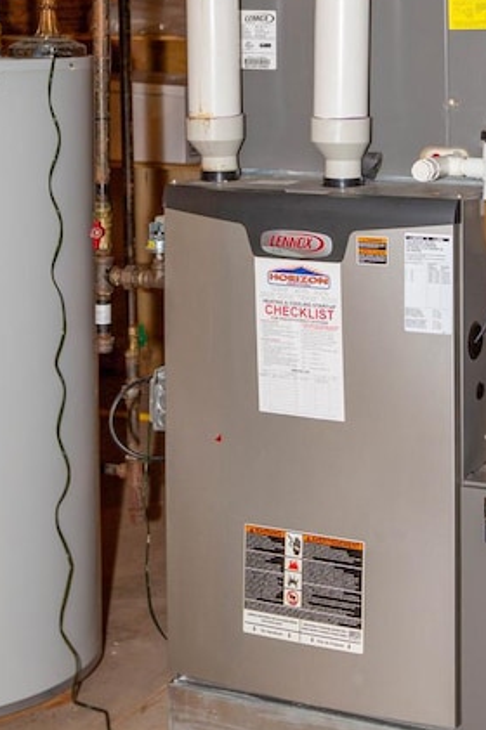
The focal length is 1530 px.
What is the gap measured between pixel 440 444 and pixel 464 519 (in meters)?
0.14

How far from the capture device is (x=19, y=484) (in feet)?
10.6

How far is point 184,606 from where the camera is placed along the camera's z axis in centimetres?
300

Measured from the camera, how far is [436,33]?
2784 mm

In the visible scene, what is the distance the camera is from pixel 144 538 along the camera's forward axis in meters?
4.51

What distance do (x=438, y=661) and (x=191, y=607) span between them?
516 millimetres

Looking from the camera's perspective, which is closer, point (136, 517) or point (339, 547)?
point (339, 547)

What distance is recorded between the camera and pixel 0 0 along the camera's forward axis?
5761 millimetres

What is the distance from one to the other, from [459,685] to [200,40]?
125 cm

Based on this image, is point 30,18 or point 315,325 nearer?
point 315,325

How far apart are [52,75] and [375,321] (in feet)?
3.11

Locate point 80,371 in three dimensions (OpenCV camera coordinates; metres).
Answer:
(-0.35, 0.01, 3.36)

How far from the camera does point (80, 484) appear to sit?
3.40 m

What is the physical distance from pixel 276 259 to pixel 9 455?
2.66 ft

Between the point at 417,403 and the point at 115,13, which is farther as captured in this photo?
the point at 115,13

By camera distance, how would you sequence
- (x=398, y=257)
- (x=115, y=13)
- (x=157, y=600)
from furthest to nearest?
(x=115, y=13) > (x=157, y=600) > (x=398, y=257)

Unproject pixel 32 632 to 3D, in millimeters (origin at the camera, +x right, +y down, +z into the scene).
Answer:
(-442, 557, 3323)

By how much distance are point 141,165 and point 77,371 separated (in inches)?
82.1

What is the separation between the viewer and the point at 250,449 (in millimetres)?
2852

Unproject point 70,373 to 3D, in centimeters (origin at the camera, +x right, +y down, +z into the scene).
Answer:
(-37, 2, 332)

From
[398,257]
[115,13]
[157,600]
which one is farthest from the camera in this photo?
[115,13]

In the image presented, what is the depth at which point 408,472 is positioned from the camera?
269 centimetres

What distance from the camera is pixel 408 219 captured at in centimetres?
259
